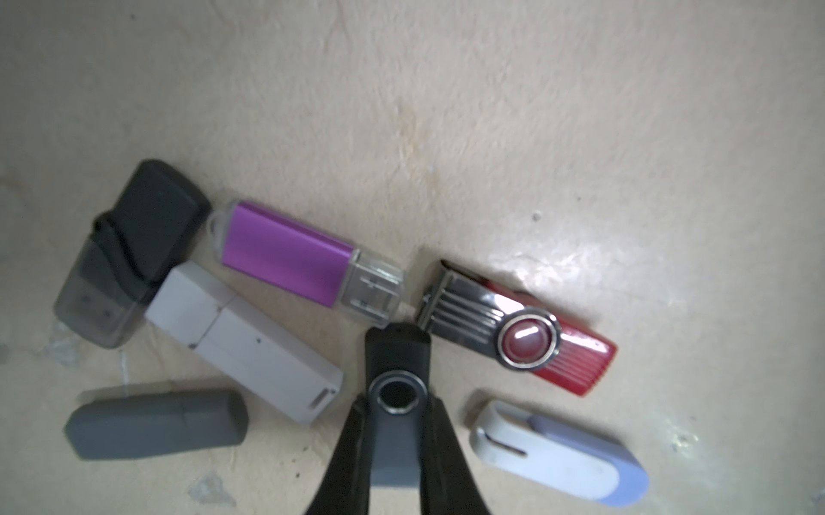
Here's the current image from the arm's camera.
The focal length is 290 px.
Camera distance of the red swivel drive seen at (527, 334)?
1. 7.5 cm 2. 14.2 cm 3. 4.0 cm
1
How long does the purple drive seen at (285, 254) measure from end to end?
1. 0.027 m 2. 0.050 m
2
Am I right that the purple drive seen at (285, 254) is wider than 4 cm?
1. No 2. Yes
1
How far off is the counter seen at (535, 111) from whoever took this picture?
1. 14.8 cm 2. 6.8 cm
2
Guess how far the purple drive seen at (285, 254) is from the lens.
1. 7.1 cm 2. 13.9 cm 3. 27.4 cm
1
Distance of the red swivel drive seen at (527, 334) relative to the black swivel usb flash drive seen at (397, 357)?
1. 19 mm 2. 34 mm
2
